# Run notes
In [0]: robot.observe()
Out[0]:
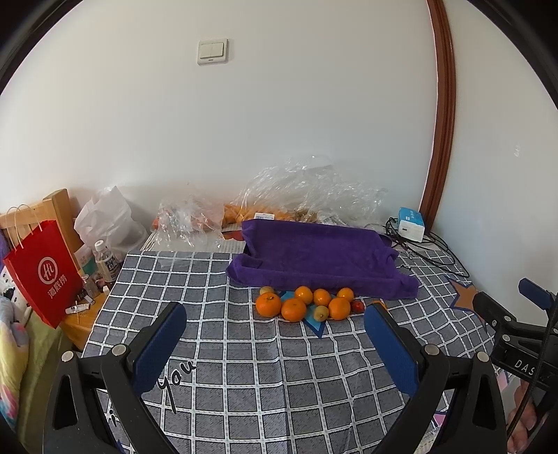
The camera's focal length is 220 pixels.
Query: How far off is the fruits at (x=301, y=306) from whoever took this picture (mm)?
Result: 332 millimetres
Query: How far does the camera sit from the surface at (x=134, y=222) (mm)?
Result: 580 millimetres
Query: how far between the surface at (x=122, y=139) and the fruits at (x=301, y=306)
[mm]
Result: 724 millimetres
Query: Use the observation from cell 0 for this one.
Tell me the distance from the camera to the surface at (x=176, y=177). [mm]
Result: 605 millimetres
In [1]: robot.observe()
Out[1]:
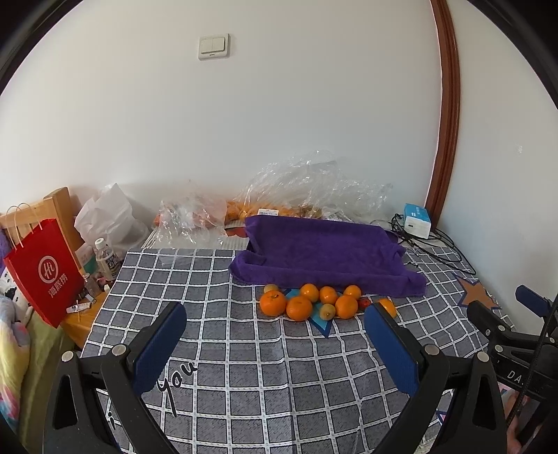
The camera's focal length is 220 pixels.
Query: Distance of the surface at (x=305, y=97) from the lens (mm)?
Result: 507 millimetres
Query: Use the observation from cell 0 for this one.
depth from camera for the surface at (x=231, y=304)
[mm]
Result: 356 millimetres
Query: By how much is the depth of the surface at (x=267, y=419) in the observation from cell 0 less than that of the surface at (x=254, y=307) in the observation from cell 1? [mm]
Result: 147 millimetres
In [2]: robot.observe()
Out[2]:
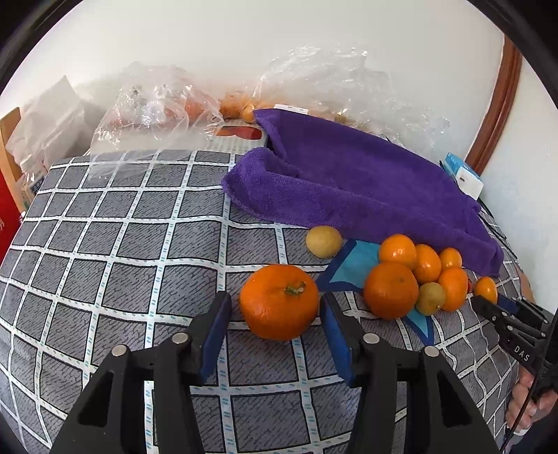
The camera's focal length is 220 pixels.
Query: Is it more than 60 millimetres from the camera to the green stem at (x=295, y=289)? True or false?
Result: true
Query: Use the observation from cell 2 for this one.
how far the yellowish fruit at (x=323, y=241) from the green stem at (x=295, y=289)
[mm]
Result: 55 millimetres
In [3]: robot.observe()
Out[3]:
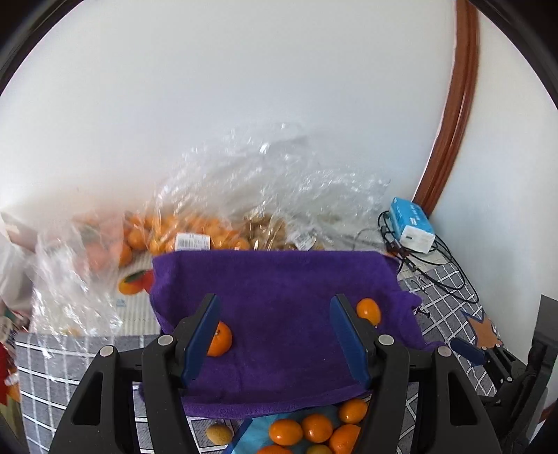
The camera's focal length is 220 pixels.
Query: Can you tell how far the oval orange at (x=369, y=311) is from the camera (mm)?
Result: 259 millimetres
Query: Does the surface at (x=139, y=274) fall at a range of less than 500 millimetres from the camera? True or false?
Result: true
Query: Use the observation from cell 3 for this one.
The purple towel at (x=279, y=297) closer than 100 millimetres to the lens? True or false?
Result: false
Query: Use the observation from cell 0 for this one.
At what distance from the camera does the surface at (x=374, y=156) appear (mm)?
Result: 615 millimetres
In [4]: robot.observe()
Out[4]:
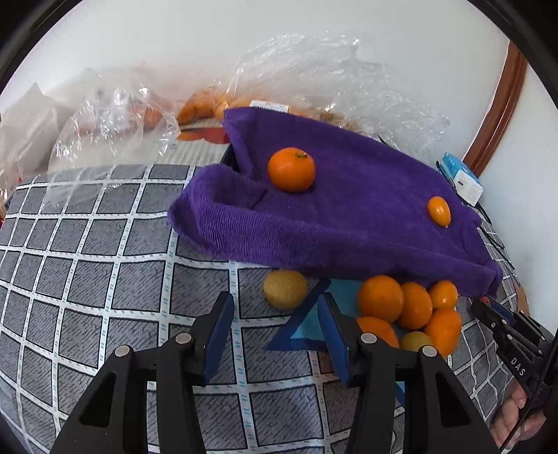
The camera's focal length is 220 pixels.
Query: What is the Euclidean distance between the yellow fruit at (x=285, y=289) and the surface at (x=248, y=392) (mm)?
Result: 61 millimetres
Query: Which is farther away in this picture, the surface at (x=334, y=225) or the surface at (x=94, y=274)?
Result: the surface at (x=334, y=225)
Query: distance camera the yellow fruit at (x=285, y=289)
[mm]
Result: 116 millimetres
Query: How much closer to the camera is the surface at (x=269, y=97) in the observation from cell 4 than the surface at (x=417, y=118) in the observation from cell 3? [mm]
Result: 124 millimetres
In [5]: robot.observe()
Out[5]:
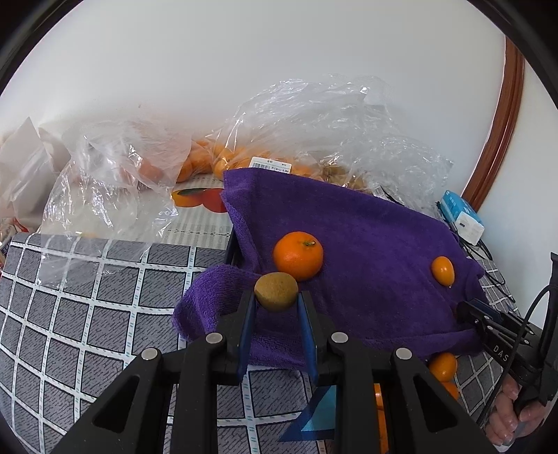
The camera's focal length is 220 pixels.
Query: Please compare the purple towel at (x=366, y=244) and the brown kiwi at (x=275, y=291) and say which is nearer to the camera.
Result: the brown kiwi
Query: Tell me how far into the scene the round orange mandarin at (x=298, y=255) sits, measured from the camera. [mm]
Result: 165 millimetres
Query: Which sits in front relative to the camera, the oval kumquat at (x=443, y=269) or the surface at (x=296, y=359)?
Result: the surface at (x=296, y=359)
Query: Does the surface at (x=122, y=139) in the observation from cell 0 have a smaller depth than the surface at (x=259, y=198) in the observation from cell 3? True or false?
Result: false
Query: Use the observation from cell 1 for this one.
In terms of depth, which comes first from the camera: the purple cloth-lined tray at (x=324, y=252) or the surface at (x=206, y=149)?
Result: the purple cloth-lined tray at (x=324, y=252)
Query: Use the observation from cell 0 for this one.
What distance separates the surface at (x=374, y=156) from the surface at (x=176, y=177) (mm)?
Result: 645 millimetres
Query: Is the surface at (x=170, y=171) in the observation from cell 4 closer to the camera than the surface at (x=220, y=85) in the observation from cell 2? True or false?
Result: true
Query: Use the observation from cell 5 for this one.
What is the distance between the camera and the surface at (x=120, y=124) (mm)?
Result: 189 millimetres
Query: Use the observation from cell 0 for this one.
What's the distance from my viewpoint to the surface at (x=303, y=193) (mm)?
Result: 622 millimetres
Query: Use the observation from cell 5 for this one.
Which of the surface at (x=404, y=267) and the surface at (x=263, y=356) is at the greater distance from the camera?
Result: the surface at (x=404, y=267)
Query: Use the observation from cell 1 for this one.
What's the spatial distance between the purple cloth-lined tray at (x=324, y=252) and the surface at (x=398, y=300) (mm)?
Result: 196 millimetres
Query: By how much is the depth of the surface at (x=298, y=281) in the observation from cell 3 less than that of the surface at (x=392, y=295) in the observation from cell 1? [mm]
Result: 53 millimetres
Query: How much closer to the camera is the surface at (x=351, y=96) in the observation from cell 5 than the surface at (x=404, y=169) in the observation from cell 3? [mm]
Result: 269 millimetres
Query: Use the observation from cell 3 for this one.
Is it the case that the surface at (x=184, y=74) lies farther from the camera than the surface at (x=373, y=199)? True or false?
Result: false
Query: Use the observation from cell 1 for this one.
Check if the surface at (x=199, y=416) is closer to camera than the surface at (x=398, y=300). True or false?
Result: true
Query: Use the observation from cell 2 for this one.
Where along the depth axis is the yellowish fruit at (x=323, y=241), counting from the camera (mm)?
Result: 145 millimetres
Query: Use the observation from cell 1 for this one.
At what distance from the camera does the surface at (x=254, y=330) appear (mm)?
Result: 301 millimetres
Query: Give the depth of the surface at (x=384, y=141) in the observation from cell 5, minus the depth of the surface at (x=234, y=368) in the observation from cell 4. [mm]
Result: 217 millimetres
